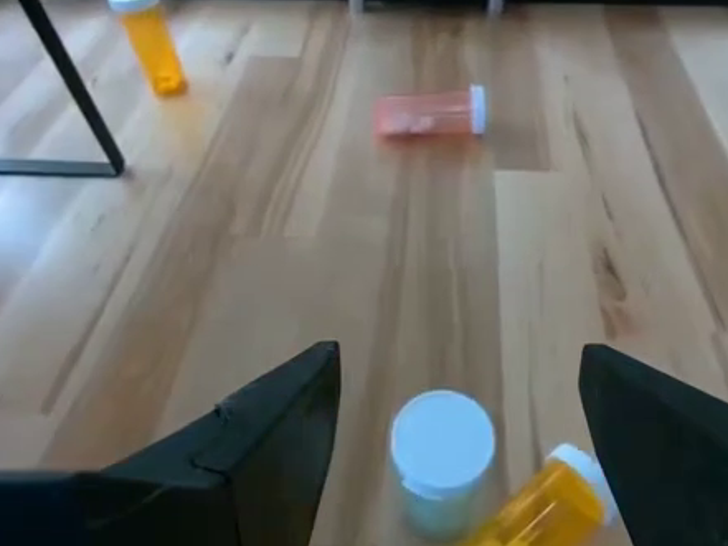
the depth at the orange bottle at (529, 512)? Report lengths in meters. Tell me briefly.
The distance from the camera to the orange bottle at (529, 512) is 0.165 m.
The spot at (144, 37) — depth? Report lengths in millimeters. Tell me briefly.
Along the camera's viewing axis, the spot at (144, 37) is 334 mm out.
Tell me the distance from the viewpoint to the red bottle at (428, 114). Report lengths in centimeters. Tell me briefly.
Seen from the camera, the red bottle at (428, 114) lies at a depth of 30.8 cm.
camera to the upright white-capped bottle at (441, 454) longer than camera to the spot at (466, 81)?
no
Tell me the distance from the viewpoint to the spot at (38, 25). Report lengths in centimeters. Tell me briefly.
The estimated depth of the spot at (38, 25) from the camera is 24.8 cm.
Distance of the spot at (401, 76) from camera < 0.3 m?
no
